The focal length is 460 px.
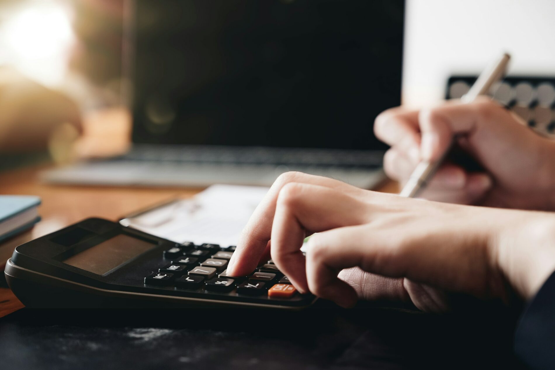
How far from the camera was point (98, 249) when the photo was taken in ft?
1.23

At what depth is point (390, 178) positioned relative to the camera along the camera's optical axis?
0.85 m

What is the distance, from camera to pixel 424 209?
1.04 feet

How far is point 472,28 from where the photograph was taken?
1.76 metres

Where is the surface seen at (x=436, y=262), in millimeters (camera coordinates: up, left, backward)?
(-45, -92, -270)

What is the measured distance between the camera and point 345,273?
0.36 meters

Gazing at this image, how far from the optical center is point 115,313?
0.32 m

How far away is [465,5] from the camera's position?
5.77 ft

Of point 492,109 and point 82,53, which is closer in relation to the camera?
point 492,109

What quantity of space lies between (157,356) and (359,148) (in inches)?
26.9

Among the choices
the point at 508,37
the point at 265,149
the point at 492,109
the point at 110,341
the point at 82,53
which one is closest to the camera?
the point at 110,341

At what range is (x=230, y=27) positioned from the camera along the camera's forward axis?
3.00 feet

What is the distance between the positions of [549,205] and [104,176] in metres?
0.70

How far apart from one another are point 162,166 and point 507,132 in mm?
603

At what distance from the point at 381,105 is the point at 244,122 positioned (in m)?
0.27

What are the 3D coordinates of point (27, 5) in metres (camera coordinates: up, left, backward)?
(0.44, 0.61, -1.13)

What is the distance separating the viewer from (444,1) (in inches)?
70.3

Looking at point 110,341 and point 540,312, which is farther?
point 110,341

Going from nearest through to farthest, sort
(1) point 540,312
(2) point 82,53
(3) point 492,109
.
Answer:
(1) point 540,312, (3) point 492,109, (2) point 82,53

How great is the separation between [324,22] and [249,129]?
0.81 feet

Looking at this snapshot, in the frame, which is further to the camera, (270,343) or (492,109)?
(492,109)

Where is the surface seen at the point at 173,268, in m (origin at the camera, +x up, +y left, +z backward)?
(-0.06, 0.08, -0.34)

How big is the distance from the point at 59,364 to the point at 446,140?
0.51m
